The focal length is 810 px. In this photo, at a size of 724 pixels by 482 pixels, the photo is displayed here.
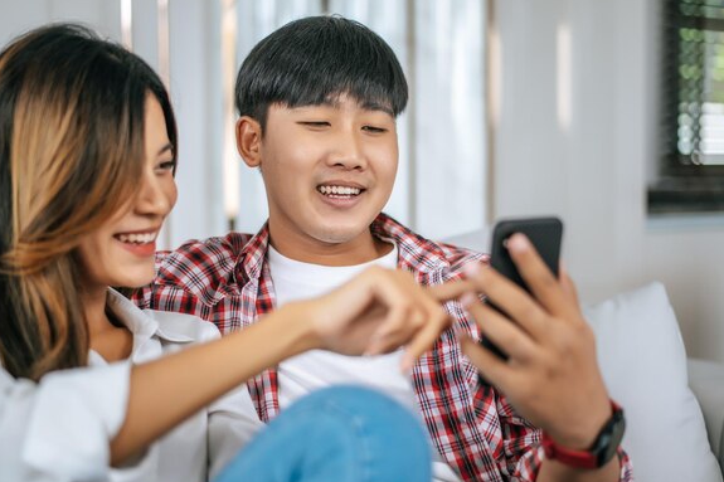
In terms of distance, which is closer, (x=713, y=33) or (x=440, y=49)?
(x=440, y=49)

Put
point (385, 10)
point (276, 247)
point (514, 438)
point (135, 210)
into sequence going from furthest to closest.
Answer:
point (385, 10)
point (276, 247)
point (514, 438)
point (135, 210)

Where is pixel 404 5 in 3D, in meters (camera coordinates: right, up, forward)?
(0.11, 0.60, 2.05)

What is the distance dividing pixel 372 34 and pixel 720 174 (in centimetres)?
187

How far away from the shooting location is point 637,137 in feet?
7.85

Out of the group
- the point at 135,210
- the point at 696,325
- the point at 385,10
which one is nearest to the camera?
the point at 135,210

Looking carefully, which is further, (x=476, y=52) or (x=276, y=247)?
(x=476, y=52)

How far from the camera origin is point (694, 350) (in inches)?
102

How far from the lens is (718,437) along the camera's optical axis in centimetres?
138

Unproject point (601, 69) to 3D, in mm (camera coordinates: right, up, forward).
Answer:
(693, 496, 2343)

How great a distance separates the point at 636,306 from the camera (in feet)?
4.83

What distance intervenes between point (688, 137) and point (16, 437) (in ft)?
8.24

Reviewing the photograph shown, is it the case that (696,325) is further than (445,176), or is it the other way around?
(696,325)

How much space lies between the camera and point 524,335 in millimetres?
765

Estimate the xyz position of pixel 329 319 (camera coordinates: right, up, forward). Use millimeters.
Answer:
(-32, -76, 784)

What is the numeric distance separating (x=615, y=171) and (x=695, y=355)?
685mm

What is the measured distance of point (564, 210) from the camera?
2329 millimetres

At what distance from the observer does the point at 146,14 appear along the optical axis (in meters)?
1.74

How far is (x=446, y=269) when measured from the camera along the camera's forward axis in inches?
54.3

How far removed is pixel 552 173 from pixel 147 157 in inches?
62.6

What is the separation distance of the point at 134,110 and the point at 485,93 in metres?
1.43

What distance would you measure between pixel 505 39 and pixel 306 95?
1085mm

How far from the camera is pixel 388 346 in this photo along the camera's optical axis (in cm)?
79
